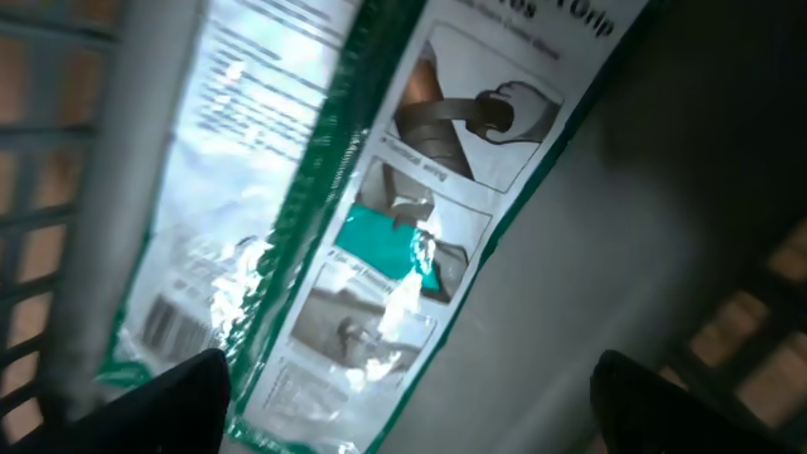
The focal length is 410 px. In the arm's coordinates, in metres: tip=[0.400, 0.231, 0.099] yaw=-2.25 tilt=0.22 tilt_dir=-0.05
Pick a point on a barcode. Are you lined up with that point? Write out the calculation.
Barcode: pixel (165, 331)
Going straight down, the gripper lands at: (426, 267)
Gap right in the image ≈ -0.122 m
Gap up in the image ≈ -0.041 m
Image right, in the arm's axes = (cos(yaw), sin(yaw)) = (cos(-2.25), sin(-2.25)) = (-0.628, -0.778)
Image up, in the arm's axes = (-sin(yaw), cos(yaw)) = (0.778, -0.628)
Move = gap right × image right + gap up × image up = -0.122 × (-0.628, -0.778) + (-0.041) × (0.778, -0.628) = (0.045, 0.121) m
Goal = tip + move = (0.400, 0.231) + (0.045, 0.121) = (0.445, 0.352) m
Length of the move = √(0.045² + 0.121²) = 0.129 m
Lined up (within 0.02 m)? 0.129 ≥ 0.02, so no
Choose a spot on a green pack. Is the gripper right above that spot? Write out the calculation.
Green pack: pixel (380, 254)
Going straight down, the gripper lands at: (426, 267)
Gap right in the image ≈ -0.019 m
Gap up in the image ≈ 0.004 m
Image right, in the arm's axes = (cos(yaw), sin(yaw)) = (cos(-2.25), sin(-2.25)) = (-0.628, -0.778)
Image up, in the arm's axes = (-sin(yaw), cos(yaw)) = (0.778, -0.628)
Move = gap right × image right + gap up × image up = -0.019 × (-0.628, -0.778) + 0.004 × (0.778, -0.628) = (0.015, 0.012) m
Goal = tip + move = (0.400, 0.231) + (0.015, 0.012) = (0.415, 0.243) m
Length of the move = √(0.015² + 0.012²) = 0.019 m
Lined up (within 0.02 m)? 0.019 < 0.02, so yes
